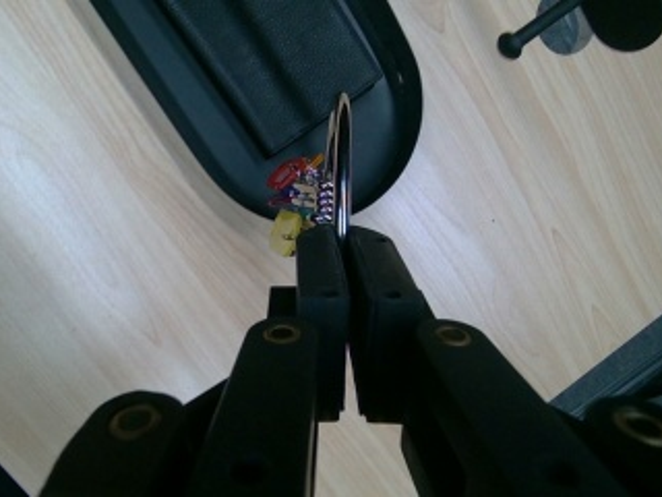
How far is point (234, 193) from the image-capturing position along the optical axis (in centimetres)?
30.1

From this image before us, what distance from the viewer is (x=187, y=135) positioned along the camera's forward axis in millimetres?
293

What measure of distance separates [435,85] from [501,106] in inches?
2.15

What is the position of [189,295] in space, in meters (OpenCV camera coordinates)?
(-0.099, 0.032, 0.307)

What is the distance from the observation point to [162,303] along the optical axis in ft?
0.996

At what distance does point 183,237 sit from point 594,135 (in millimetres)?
323

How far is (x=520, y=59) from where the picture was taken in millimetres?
341

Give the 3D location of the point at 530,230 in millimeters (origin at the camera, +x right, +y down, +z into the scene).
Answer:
(155, -14, 360)

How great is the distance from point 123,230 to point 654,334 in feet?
4.615

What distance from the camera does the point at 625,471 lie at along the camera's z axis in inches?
2.08

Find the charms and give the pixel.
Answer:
(296, 195)

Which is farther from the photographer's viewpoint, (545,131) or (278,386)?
(545,131)

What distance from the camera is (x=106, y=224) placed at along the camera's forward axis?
29.0cm

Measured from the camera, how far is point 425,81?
0.327 metres

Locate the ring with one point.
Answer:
(342, 156)

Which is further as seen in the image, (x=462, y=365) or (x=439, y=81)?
(x=439, y=81)

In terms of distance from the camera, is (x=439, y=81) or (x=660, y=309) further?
(x=660, y=309)

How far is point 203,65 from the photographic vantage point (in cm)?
27.9

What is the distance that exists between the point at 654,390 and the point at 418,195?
4.152ft
